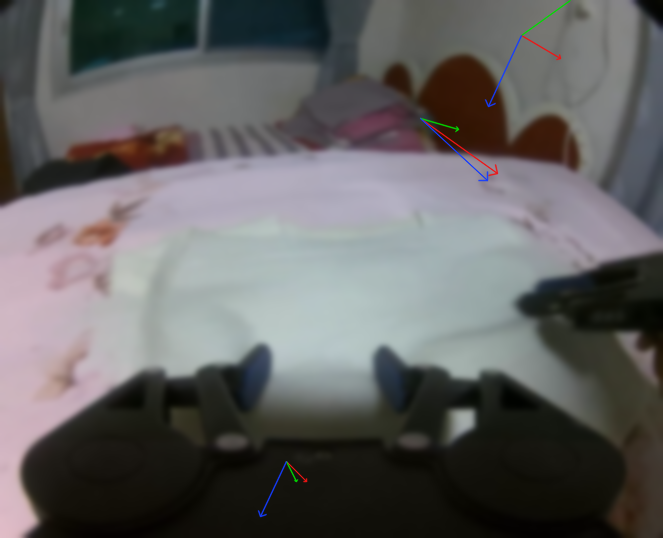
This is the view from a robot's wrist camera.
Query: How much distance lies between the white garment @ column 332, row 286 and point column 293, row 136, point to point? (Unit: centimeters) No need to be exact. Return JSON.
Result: {"result_cm": 141}
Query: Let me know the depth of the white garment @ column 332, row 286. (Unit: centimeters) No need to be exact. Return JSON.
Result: {"result_cm": 22}
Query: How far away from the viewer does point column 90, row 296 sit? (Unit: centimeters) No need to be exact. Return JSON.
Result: {"result_cm": 17}
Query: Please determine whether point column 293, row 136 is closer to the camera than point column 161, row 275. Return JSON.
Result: {"result": false}
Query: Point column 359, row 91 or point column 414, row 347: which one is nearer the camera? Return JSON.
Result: {"result": "point column 414, row 347"}
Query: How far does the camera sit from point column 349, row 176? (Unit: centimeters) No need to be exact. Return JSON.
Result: {"result_cm": 37}
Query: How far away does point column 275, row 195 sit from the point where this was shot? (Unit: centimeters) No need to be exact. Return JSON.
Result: {"result_cm": 31}
